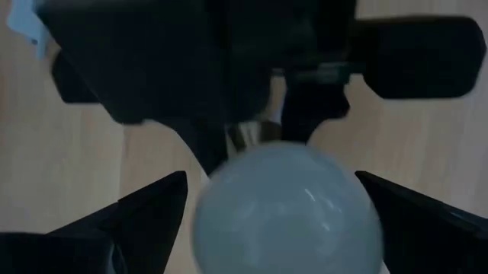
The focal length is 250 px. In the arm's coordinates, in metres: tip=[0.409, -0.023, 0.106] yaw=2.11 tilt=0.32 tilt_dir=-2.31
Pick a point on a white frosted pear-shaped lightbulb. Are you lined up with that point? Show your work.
White frosted pear-shaped lightbulb: pixel (285, 221)
Spot straight below the gripper: (270, 180)
Gap right in the image ≈ 0.006 m
Gap up in the image ≈ -0.006 m
Image right, in the arm's axes = (cos(yaw), sin(yaw)) = (cos(2.11), sin(2.11)) = (-0.513, 0.858)
Image up, in the arm's axes = (-sin(yaw), cos(yaw)) = (-0.858, -0.513)
Move = gap right × image right + gap up × image up = 0.006 × (-0.513, 0.858) + (-0.006) × (-0.858, -0.513) = (0.002, 0.008) m
New position = tip + move = (0.409, -0.023) + (0.002, 0.008) = (0.411, -0.015) m
Distance to move = √(0.002² + 0.008²) = 0.008 m
Lined up (within 0.02 m)? 0.008 < 0.02, so yes
